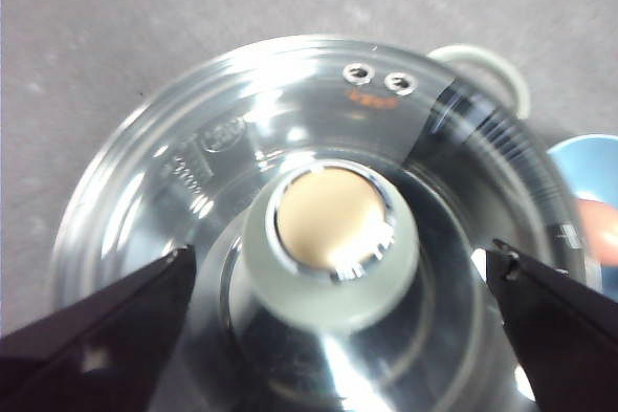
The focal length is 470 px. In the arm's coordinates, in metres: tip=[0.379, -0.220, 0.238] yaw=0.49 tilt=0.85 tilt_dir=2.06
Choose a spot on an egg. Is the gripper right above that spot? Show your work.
Egg: at (611, 233)
Where the gripper would land: (342, 286)
Gap right in the picture ~ 0.183 m
Gap up in the picture ~ 0.071 m
Picture right, in the arm's axes = (cos(yaw), sin(yaw)) = (cos(0.49), sin(0.49)) = (0.882, 0.471)
Picture up, in the arm's axes = (-sin(yaw), cos(yaw)) = (-0.471, 0.882)
Move = gap right * picture right + gap up * picture up = 0.183 * (0.882, 0.471) + 0.071 * (-0.471, 0.882) = (0.128, 0.149) m
New position = tip + move = (0.379, -0.220) + (0.128, 0.149) = (0.507, -0.071) m
Distance to move = sqrt(0.128**2 + 0.149**2) = 0.196 m
Lined up (within 0.02 m)? 0.196 >= 0.02, so no
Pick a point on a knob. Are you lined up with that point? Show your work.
Knob: at (330, 239)
Where the gripper would land: (342, 286)
Gap right in the picture ~ -0.005 m
Gap up in the picture ~ 0.015 m
Picture right, in the arm's axes = (cos(yaw), sin(yaw)) = (cos(0.49), sin(0.49)) = (0.882, 0.471)
Picture up, in the arm's axes = (-sin(yaw), cos(yaw)) = (-0.471, 0.882)
Move = gap right * picture right + gap up * picture up = -0.005 * (0.882, 0.471) + 0.015 * (-0.471, 0.882) = (-0.011, 0.011) m
New position = tip + move = (0.379, -0.220) + (-0.011, 0.011) = (0.368, -0.209) m
Distance to move = sqrt((-0.011)**2 + 0.011**2) = 0.016 m
Lined up (within 0.02 m)? 0.016 < 0.02, so yes
